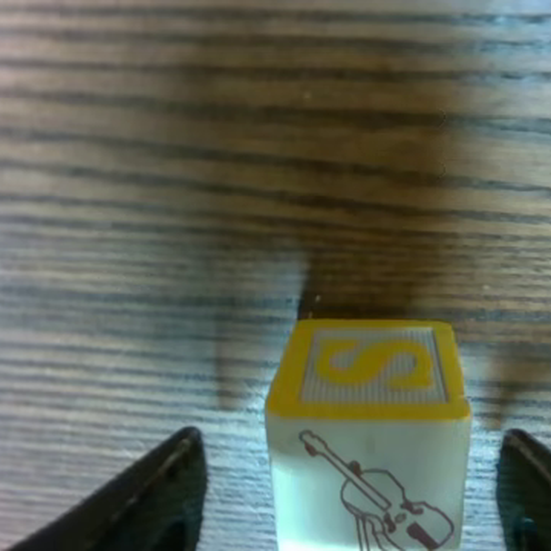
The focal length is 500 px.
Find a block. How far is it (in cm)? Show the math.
Pixel: (369, 420)
Opposite edges: (267, 435), (469, 435)
Size in pixels = 469 − 267 = 202 px
Real size ≈ 2.9 cm
Depth = focal length × real size / size in pixels = 500 × 2.9 / 202 = 7.2 cm
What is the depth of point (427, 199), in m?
0.09
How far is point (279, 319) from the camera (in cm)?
9.7
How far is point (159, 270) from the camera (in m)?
0.10
